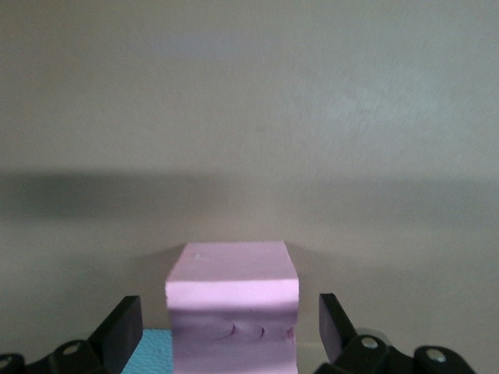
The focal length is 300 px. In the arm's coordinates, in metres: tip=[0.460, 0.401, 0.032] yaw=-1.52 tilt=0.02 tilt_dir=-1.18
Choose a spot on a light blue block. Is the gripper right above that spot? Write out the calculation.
Light blue block: pixel (152, 351)
Going straight down, the gripper lands at: (231, 297)
Gap right in the image ≈ -0.056 m
Gap up in the image ≈ -0.053 m
Image right, in the arm's axes = (cos(yaw), sin(yaw)) = (cos(-1.52), sin(-1.52)) = (0.051, -0.999)
Image up, in the arm's axes = (-sin(yaw), cos(yaw)) = (0.999, 0.051)
Move = gap right × image right + gap up × image up = -0.056 × (0.051, -0.999) + (-0.053) × (0.999, 0.051) = (-0.056, 0.053) m
Target = tip + move = (0.460, 0.401) + (-0.056, 0.053) = (0.404, 0.454) m
Distance to move = √((-0.056)² + 0.053²) = 0.077 m
Lined up (within 0.02 m)? 0.077 ≥ 0.02, so no
